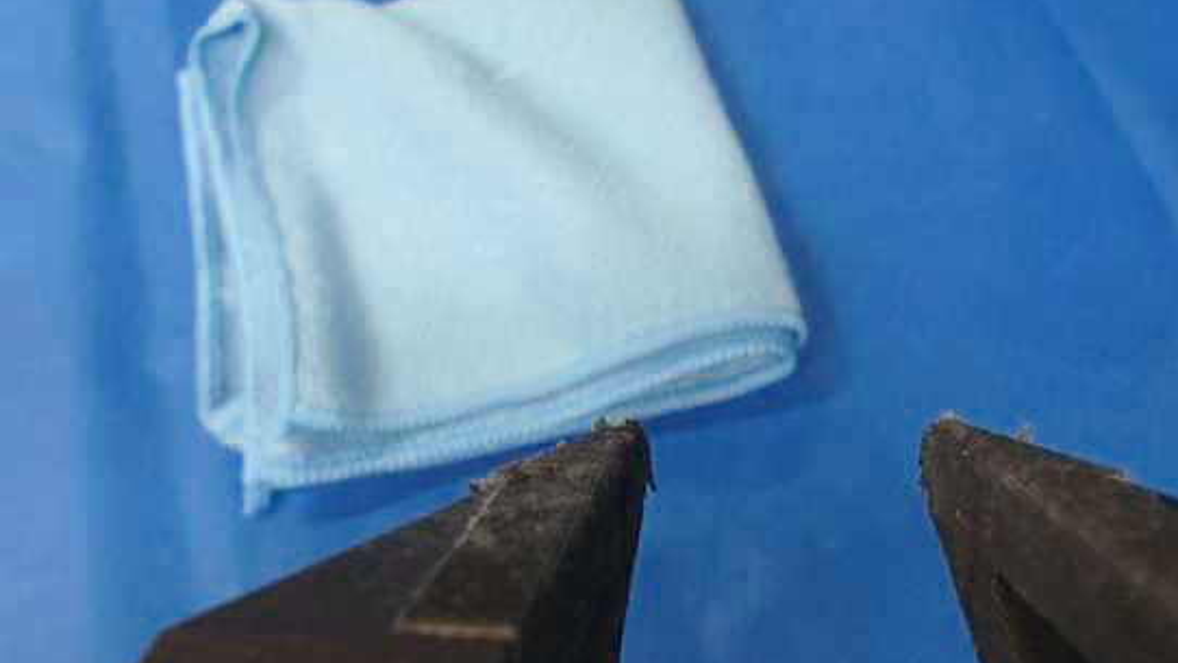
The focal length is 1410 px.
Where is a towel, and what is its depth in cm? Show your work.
Pixel: (485, 233)
Edge pixels: (197, 262), (734, 135)
Span in pixels = √((734 − 197)² + (262 − 135)²) = 552 px
Real span ≈ 14.8 cm
Distance = focal length × real span / span in pixels = 1410 × 14.8 / 552 = 37.8 cm
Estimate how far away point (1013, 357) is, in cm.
36.4
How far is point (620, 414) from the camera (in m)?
0.35
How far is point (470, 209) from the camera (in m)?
0.37
